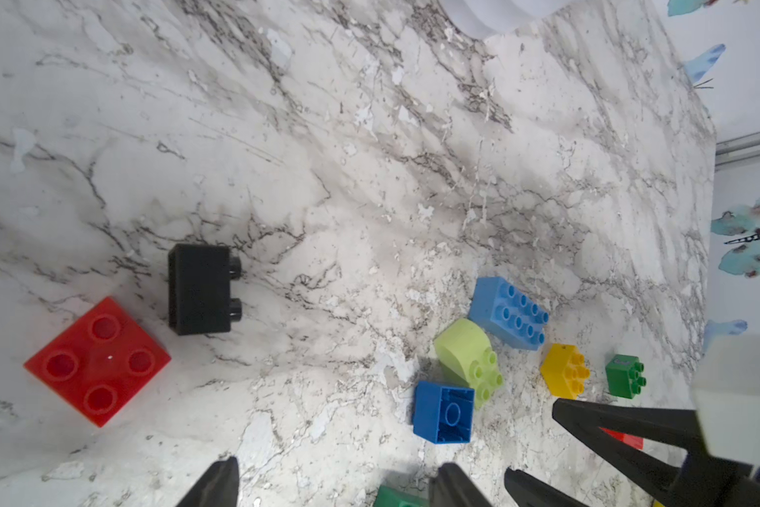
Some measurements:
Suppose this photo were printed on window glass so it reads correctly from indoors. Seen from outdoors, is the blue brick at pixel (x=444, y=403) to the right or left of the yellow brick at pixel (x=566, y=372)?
Right
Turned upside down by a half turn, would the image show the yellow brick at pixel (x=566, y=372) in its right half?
No
